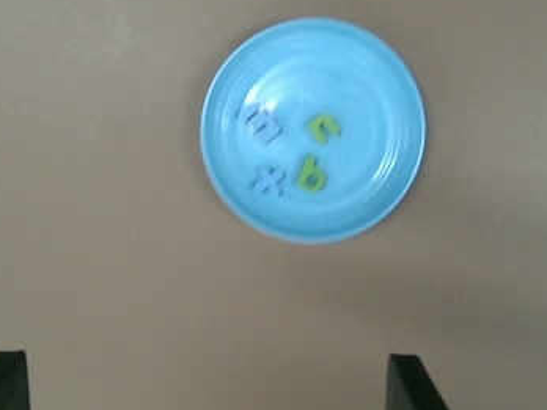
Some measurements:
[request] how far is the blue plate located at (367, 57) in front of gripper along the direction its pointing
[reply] 0.396 meters.
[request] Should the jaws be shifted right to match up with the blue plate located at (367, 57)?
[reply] Yep.
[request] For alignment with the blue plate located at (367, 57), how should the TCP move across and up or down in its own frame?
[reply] Right 0.119 meters; up 0.120 meters.
